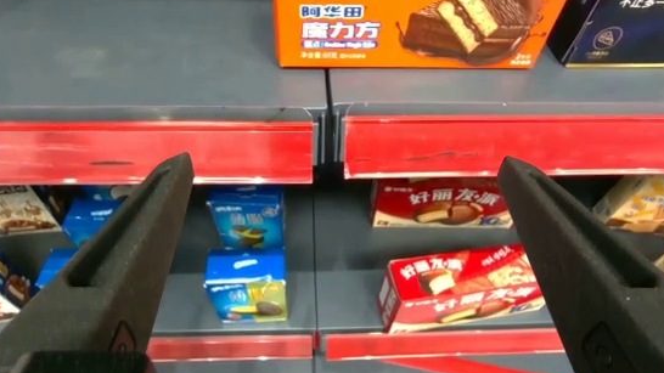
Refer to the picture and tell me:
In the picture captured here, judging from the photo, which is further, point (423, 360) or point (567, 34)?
point (423, 360)

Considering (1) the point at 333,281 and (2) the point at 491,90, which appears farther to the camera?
(1) the point at 333,281

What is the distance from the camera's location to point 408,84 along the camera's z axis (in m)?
0.259

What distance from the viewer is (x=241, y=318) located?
55.3 cm

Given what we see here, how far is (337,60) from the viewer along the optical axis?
263 millimetres

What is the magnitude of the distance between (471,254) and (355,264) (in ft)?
0.598

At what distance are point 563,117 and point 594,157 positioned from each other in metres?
0.039

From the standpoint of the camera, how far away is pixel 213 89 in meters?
0.252

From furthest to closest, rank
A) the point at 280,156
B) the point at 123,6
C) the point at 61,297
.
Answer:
the point at 123,6, the point at 280,156, the point at 61,297

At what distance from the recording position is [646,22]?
9.97 inches

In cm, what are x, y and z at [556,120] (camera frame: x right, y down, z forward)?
(13.8, -4.1, 24.7)

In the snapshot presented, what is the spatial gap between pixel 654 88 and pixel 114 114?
34.6cm

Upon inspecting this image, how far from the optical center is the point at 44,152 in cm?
23.5

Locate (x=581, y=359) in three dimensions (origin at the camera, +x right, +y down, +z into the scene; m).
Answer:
(0.053, 0.037, 0.086)

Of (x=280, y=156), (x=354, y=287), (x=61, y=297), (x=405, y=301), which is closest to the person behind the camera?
(x=61, y=297)

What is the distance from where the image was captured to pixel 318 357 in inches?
23.65

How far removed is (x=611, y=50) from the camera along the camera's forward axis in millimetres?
267

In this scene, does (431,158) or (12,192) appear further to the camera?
(12,192)

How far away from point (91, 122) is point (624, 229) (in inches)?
30.10

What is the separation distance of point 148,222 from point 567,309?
0.319 feet

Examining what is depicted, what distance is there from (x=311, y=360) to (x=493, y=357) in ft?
0.903

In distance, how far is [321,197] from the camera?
0.697m

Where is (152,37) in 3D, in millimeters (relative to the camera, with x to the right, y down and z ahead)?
(-133, -111, 287)
